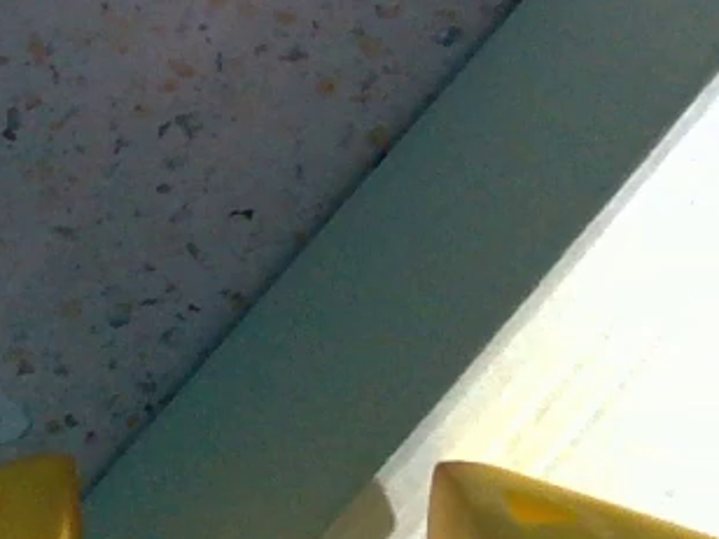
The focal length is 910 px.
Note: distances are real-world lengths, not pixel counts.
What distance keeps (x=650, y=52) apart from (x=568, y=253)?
1.04 inches

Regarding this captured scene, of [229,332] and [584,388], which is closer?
[584,388]

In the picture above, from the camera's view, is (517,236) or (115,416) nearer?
(517,236)

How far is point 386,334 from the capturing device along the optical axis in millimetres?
106

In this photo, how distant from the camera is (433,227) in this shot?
11.2 cm

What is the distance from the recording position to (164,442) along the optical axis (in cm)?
12.3

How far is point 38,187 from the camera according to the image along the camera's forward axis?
111 mm

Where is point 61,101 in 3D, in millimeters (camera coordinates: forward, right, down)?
(109, -37, -21)

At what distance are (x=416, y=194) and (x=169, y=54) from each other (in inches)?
1.44

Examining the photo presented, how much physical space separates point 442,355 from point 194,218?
0.136 feet

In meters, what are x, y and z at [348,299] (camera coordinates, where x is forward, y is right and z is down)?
(0.115, -0.002, 0.004)

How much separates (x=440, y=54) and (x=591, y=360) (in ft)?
0.165

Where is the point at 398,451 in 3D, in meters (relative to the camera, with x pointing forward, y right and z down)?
(0.096, 0.004, 0.018)

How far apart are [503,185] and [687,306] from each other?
0.024 metres

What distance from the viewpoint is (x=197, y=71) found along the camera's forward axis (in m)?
0.115

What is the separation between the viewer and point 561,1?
0.122 meters

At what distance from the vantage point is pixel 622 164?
0.098m

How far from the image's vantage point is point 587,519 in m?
0.080

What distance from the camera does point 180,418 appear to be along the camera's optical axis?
0.123 metres

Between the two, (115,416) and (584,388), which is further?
(115,416)

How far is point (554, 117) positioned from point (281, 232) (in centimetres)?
4.1
